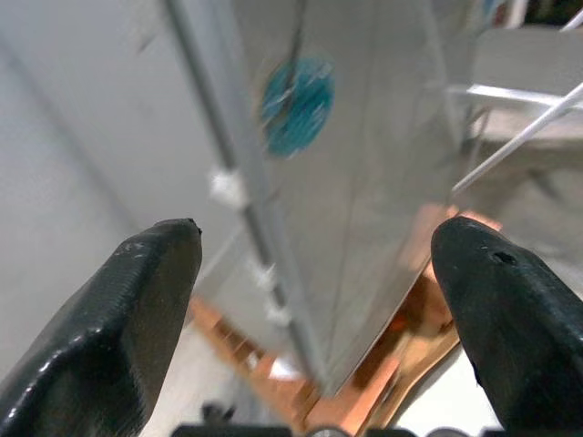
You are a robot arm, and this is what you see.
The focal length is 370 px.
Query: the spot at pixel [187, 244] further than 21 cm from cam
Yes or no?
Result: No
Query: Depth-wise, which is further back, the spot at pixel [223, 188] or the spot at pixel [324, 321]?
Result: The spot at pixel [324, 321]
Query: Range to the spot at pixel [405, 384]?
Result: About 74.4 cm
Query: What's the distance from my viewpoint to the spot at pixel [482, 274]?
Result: About 7.7 cm
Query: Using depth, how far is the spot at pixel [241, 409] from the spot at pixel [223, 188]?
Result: About 70.4 cm
